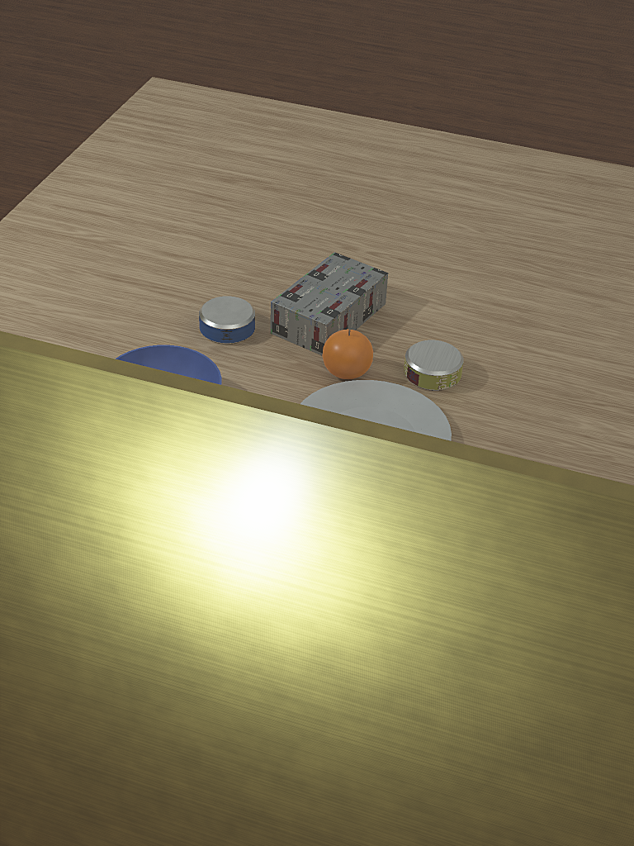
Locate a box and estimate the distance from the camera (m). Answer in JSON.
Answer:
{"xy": [328, 301], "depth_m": 1.921}

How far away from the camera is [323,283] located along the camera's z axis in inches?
77.11

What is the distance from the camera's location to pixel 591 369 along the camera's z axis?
1916 mm

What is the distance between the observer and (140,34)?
4.428 meters

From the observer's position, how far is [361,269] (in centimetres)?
199.3

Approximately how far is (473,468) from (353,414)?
0.718 metres

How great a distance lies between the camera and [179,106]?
2535 mm

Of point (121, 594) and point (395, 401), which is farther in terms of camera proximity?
point (395, 401)

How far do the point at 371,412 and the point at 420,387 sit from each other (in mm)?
95

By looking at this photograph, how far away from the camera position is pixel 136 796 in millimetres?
1596

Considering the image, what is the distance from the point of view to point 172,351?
183.5cm

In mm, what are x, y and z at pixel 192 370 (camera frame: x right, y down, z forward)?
(-177, -75, 1831)

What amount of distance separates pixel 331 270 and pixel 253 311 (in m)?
0.144

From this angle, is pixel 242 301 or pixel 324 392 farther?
pixel 242 301

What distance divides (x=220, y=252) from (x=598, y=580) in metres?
1.160

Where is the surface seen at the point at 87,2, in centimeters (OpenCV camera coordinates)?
(-83.0, -151.8, 462.9)

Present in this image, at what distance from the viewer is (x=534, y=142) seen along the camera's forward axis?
391.7 cm

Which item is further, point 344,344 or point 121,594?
point 344,344
